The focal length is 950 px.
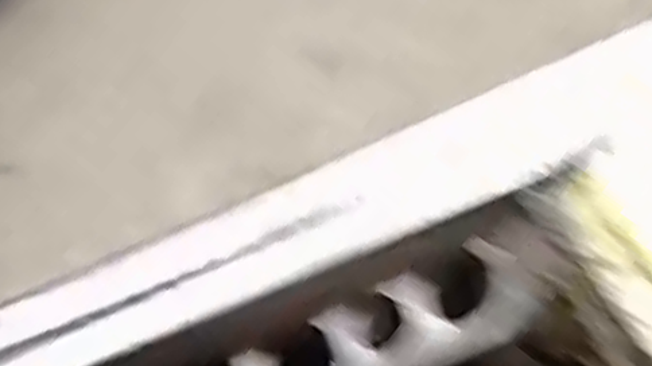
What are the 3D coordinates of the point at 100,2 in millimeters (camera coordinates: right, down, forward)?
(-121, -97, 500)

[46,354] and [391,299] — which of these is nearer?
[46,354]

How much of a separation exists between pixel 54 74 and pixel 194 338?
0.154m

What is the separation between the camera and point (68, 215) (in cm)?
46.1

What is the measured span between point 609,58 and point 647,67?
0.062ft

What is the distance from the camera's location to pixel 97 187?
46.4cm

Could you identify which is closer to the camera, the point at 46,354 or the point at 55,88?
the point at 46,354

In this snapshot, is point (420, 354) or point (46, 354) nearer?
point (46, 354)

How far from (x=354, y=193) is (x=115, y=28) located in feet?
0.506

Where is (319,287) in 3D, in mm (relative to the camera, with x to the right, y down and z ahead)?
(-3, 54, 490)

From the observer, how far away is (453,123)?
47.8 cm

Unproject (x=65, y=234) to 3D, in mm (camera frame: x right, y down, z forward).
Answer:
(-127, 25, 458)

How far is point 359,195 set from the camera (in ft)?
1.516

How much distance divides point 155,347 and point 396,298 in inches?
4.96

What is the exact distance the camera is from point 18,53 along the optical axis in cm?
49.0

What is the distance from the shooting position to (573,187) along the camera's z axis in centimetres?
44.4

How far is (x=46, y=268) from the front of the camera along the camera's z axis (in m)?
0.454

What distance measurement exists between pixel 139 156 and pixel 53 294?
7.8 centimetres

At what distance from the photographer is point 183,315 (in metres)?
0.444

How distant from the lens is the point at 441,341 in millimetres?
486

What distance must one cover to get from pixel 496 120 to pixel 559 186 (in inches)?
2.01
